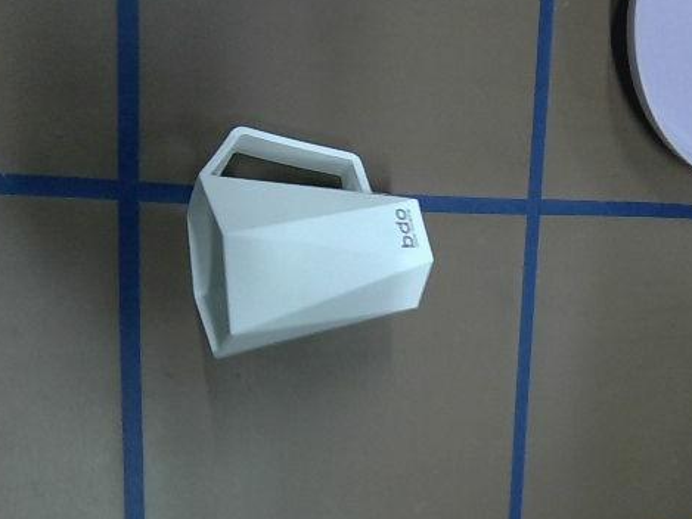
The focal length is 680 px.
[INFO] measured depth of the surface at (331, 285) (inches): 12
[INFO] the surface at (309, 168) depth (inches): 15
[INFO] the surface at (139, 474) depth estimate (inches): 14
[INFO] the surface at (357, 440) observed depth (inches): 16
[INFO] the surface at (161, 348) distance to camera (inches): 14
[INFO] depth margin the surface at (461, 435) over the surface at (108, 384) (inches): 3
